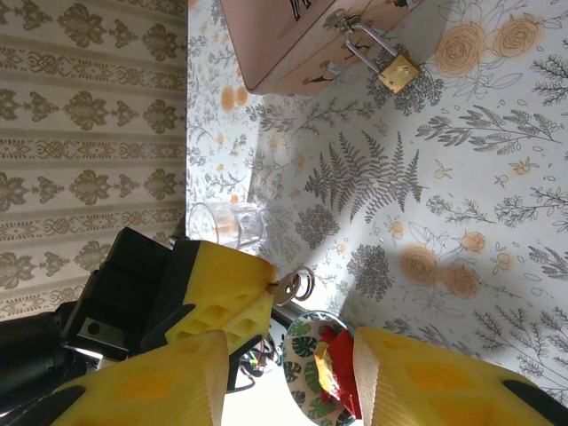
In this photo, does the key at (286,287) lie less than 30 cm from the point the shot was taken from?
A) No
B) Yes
B
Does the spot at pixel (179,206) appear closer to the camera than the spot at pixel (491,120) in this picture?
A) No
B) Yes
A
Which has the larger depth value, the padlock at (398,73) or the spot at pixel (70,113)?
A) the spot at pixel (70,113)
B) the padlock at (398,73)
A
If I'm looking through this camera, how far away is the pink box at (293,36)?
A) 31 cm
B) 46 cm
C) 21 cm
A
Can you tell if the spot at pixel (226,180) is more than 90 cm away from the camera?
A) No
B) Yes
A
